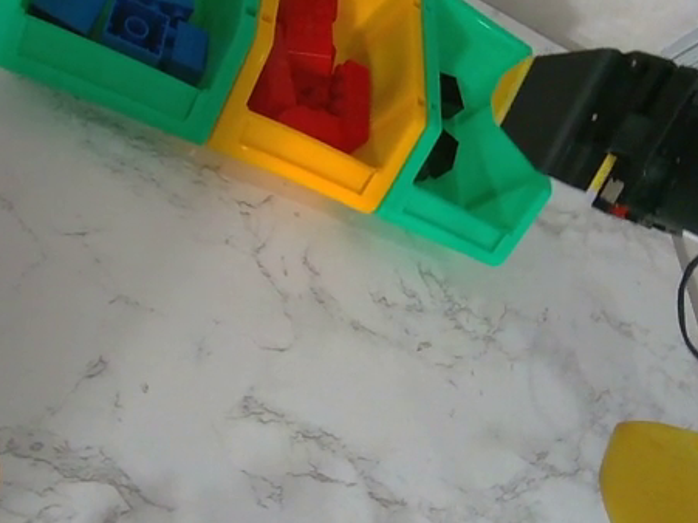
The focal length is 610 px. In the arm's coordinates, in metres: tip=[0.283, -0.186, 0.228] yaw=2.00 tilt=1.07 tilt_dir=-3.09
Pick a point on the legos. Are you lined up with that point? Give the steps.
Legos: at (310, 78)
Where the gripper would land if lowered vertically: (21, 502)
Gap right in the image ≈ 0.127 m
Gap up in the image ≈ 0.272 m
Image right, in the arm's axes = (cos(yaw), sin(yaw)) = (cos(2.00), sin(2.00)) = (-0.416, 0.909)
Image up, in the arm's axes = (-sin(yaw), cos(yaw)) = (-0.909, -0.416)
Move = gap right * image right + gap up * image up = 0.127 * (-0.416, 0.909) + 0.272 * (-0.909, -0.416) = (-0.300, 0.002) m
New position = tip + move = (0.283, -0.186) + (-0.300, 0.002) = (-0.017, -0.184) m
Distance to move = sqrt((-0.300)^2 + 0.002^2) = 0.300 m
Lined up (within 0.02 m)? 0.300 >= 0.02, so no
